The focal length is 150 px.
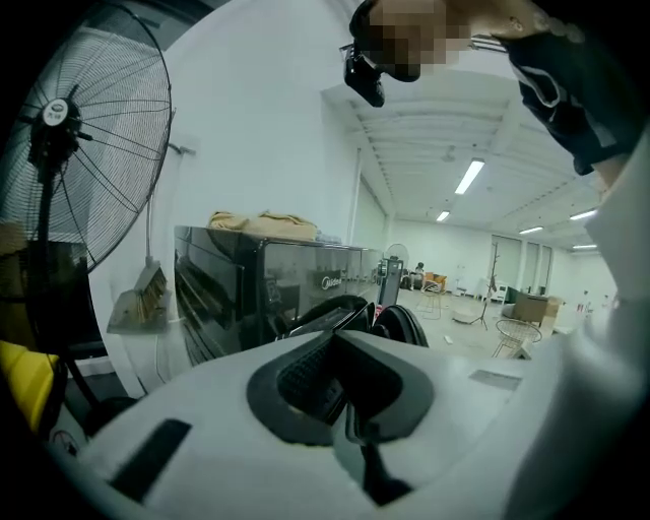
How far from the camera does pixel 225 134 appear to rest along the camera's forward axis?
0.585 metres

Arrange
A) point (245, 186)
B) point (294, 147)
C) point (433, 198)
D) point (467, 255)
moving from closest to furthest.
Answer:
point (245, 186) → point (294, 147) → point (433, 198) → point (467, 255)

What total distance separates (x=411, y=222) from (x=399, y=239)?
2.482 ft

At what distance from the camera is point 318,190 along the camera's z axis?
1.395 metres

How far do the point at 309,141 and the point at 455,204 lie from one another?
442.4 cm

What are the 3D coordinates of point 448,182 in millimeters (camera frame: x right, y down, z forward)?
(2552, -1597, 2582)

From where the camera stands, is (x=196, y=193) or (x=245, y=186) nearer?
(x=196, y=193)

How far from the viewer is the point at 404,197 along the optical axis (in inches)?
157.15

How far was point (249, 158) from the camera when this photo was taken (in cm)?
74.8

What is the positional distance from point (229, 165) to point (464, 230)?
6569 mm

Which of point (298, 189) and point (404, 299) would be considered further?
point (404, 299)

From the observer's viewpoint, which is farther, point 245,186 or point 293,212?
point 293,212

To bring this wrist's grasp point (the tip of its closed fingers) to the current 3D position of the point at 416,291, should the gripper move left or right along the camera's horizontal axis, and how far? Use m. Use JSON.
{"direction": "right", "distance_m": 2.926}

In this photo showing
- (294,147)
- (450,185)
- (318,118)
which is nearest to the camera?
(294,147)

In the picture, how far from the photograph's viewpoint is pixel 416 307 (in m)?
3.182

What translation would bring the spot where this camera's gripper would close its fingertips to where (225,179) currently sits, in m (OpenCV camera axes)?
(-0.544, -0.463, 0.556)

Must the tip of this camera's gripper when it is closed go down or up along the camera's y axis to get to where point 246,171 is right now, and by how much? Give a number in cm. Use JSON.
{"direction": "up", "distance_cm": 55.0}

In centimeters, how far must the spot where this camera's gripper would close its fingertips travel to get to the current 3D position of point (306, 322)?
6.0

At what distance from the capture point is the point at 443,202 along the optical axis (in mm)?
3587

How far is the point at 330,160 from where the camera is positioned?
57.87 inches

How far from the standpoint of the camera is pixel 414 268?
5067 millimetres

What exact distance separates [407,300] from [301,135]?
159.62 inches

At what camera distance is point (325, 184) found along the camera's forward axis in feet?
4.839

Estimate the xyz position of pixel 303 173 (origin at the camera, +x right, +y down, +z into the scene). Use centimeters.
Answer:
(-20.8, -69.5, 116.6)

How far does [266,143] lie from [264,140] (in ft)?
0.078

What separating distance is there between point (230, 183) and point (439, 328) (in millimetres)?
3338

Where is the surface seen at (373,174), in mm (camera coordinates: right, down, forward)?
(901, -1673, 2803)
